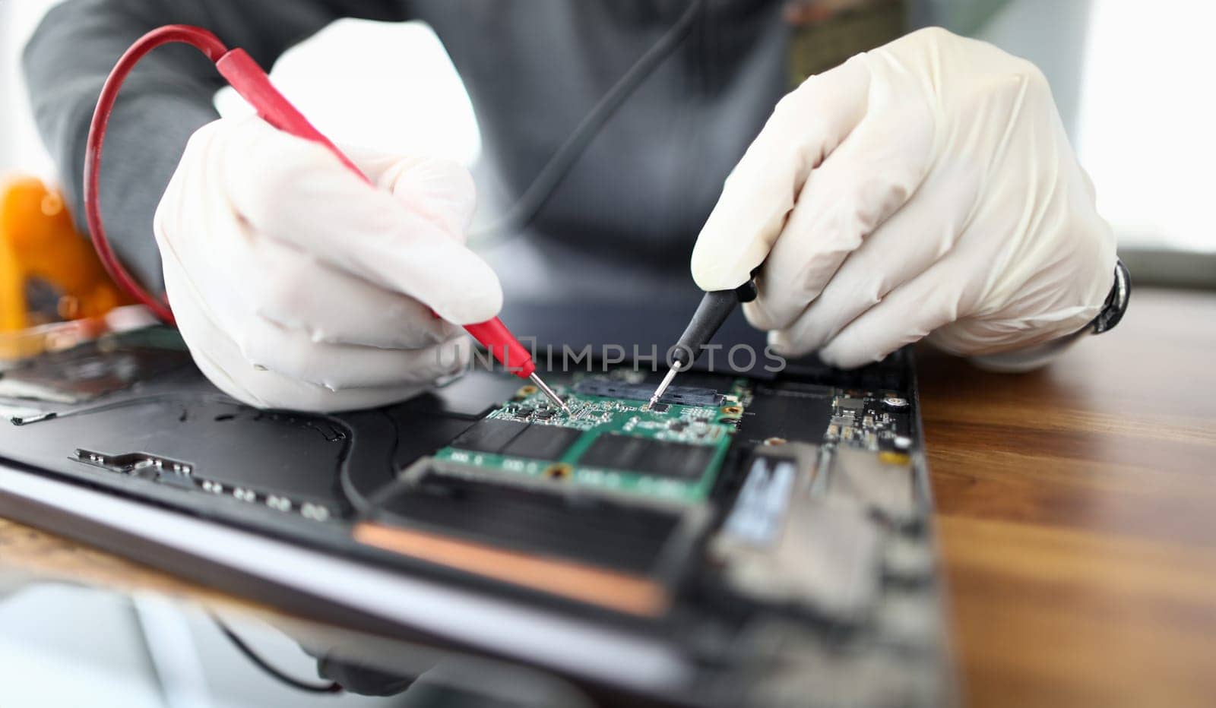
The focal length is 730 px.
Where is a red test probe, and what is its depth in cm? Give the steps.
Location: (273, 115)
Edges: (106, 79), (565, 408)
Size in pixels = sqrt((565 - 106)^2 + (408 - 79)^2) = 565 px
True size ≈ 15.6 cm
Depth = focal length * true size / size in pixels = 730 * 15.6 / 565 = 20.2 cm
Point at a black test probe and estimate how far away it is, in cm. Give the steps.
Location: (704, 329)
Edges: (644, 409), (758, 268)
Size in pixels = sqrt((758 - 644)^2 + (409 - 268)^2) = 181 px
True size ≈ 5.2 cm
Depth = focal length * true size / size in pixels = 730 * 5.2 / 181 = 21.0 cm
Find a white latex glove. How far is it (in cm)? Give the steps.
Location: (911, 208)
Edges: (703, 230), (1094, 197)
Size in pixels = sqrt((1094 - 703)^2 + (230 - 197)^2) = 392 px
True size ≈ 11.2 cm
Depth = focal length * true size / size in pixels = 730 * 11.2 / 392 = 20.9 cm
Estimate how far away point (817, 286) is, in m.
0.217
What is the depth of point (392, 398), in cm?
21.6
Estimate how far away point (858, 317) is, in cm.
22.4
